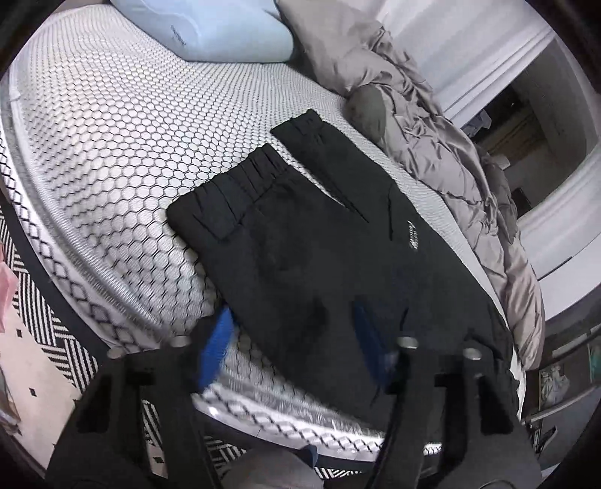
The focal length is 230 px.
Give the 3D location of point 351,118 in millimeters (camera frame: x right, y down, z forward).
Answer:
(159, -316, 552)

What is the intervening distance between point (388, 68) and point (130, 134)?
82.9 cm

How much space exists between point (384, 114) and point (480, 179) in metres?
0.543

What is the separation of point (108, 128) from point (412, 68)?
99.2 centimetres

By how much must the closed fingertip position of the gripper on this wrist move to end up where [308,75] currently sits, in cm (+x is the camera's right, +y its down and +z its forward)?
(5.4, -52.8, 46.2)

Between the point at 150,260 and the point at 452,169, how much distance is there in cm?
89.0

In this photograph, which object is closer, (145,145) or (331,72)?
(145,145)

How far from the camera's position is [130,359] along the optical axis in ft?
0.204

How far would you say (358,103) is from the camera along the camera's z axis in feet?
1.845

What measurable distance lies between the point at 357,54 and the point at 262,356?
84.1cm

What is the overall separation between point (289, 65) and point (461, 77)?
6.533 ft

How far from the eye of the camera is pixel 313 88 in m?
0.529

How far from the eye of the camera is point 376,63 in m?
0.595

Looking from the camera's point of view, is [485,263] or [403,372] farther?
[485,263]

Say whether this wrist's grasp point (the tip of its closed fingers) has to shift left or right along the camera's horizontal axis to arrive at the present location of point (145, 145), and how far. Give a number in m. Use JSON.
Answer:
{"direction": "left", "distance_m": 0.114}

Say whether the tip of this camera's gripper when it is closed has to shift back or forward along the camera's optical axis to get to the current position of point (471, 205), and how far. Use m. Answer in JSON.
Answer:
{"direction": "forward", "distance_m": 0.578}

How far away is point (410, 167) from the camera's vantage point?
2.015 ft

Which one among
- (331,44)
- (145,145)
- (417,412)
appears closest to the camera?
(417,412)

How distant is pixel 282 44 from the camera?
481 millimetres

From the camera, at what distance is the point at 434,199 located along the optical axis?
2.024 feet

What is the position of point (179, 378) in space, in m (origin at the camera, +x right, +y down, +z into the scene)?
(-0.035, 0.044, 0.058)

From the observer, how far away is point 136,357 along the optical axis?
0.209ft

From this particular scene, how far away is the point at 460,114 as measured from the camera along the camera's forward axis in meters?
1.576

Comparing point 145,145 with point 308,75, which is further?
point 308,75

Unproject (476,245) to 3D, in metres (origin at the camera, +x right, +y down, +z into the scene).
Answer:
(0.703, 0.028, 0.689)

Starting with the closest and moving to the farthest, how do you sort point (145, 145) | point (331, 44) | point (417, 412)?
point (417, 412) → point (145, 145) → point (331, 44)

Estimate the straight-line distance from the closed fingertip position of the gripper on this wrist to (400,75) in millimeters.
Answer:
890
